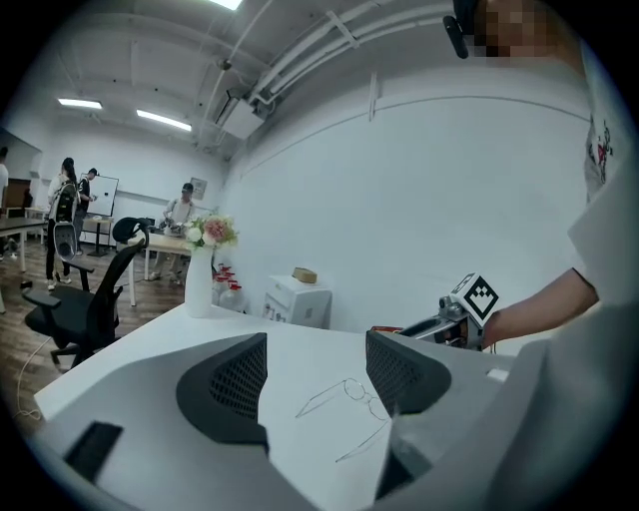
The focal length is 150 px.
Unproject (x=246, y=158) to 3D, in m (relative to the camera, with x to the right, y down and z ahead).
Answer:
(-1.607, -2.218, 2.792)

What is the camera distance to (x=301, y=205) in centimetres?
126.0

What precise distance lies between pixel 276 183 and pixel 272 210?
13.94 inches

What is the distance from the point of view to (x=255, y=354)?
75 mm

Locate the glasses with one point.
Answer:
(354, 389)

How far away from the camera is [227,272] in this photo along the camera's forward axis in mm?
1834

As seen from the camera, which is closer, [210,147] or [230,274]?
[230,274]

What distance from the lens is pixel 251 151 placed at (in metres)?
2.647

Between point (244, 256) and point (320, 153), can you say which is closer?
point (320, 153)

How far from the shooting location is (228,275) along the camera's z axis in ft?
5.680

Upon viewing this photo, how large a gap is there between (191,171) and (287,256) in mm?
4654

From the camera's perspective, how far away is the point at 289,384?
0.282 m

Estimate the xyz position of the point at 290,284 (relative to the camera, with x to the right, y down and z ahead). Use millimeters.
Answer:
(-153, 143, 788)

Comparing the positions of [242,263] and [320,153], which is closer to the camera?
[320,153]

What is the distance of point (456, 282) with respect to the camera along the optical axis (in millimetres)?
514

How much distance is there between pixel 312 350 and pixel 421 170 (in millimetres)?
972

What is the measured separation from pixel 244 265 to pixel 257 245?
0.431m

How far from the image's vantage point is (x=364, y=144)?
2.918 ft
